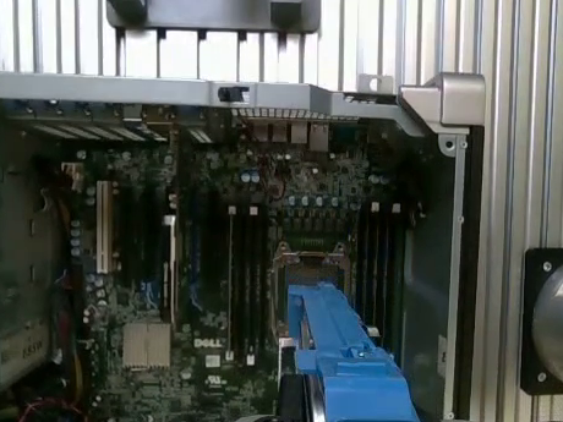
The photo places the disk at pixel (342, 351) at a depth of 13.9 cm.
Measured from the camera, the farther of pixel (230, 59) and pixel (475, 120) is pixel (230, 59).
The disk at pixel (342, 351) lies at a distance from the motherboard at pixel (214, 278) of about 34.3 cm.
Pixel (242, 34) lies at roughly 49.5 cm from the camera.
Looking at pixel (22, 383) and pixel (492, 319), the camera sits closer to pixel (22, 383).
